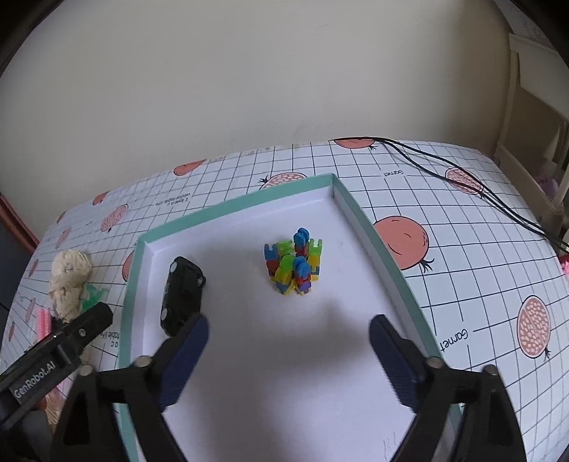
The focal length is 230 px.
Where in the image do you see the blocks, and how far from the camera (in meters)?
[294, 266], 0.148 meters

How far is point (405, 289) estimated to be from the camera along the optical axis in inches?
5.33

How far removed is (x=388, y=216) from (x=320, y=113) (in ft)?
0.786

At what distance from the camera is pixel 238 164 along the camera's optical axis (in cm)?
34.2

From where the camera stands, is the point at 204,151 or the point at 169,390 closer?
the point at 169,390

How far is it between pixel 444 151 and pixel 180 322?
0.426 meters

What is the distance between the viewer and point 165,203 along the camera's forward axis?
0.315 meters

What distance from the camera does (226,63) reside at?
0.297m

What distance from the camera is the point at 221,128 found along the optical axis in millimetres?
378

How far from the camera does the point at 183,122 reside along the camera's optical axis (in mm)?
369

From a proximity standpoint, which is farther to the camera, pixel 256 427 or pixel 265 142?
pixel 265 142

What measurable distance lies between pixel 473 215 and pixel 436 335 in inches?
6.35

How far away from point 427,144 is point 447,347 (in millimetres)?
321

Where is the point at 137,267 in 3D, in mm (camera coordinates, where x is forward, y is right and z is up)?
(206, -161, -36)

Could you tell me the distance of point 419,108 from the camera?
0.314 m

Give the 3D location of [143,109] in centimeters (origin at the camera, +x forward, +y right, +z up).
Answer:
(34.6, -28.4, 25.7)

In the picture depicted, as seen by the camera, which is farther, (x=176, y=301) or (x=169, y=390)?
(x=176, y=301)

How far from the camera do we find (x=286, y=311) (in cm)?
16.7

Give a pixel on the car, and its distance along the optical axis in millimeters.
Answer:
(182,295), 170 millimeters
